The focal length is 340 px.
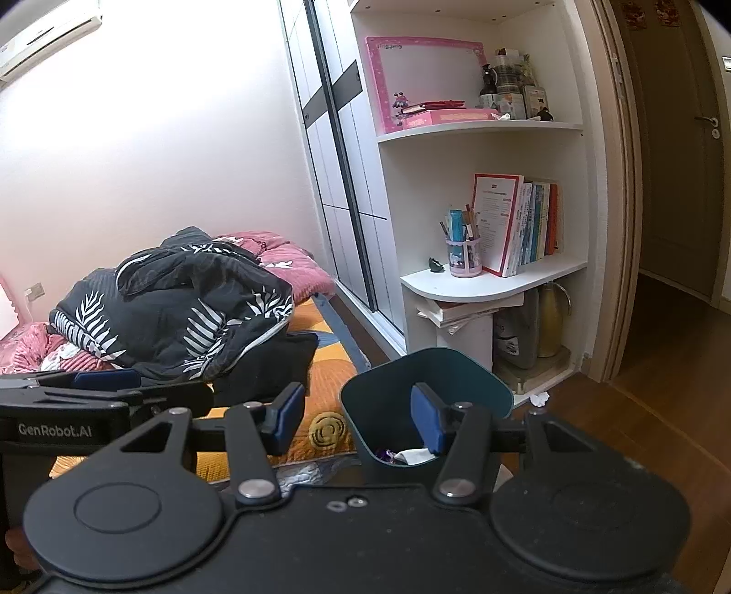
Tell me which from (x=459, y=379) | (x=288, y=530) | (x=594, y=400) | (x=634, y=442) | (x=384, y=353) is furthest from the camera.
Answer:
(x=384, y=353)

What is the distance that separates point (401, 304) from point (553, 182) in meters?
0.611

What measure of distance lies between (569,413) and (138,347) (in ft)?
4.018

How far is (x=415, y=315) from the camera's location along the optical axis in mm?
1025

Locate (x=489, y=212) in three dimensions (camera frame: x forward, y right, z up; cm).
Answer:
(87.4, 36.8, 27.7)

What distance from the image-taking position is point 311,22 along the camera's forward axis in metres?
1.024

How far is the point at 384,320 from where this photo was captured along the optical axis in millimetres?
1455

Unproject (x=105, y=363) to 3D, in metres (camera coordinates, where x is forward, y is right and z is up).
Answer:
(0.690, -0.648, -0.132)

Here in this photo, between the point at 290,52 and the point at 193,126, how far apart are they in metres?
0.665

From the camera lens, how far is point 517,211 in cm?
78.5

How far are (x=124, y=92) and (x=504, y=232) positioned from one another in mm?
2034

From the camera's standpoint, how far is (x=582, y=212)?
2.648ft

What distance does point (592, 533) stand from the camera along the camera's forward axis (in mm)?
37

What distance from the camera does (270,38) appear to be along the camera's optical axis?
143.1 cm

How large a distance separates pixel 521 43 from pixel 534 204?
532mm

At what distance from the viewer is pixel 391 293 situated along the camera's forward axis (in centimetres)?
129.4

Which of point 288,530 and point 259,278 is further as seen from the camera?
point 259,278

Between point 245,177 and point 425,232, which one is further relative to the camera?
point 245,177

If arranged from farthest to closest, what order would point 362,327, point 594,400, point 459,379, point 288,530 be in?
point 362,327 → point 594,400 → point 459,379 → point 288,530

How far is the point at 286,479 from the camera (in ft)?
1.828

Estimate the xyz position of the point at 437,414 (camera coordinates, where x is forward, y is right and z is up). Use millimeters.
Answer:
(100, 25, -32)

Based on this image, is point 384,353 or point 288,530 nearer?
point 288,530

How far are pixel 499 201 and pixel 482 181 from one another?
0.342ft
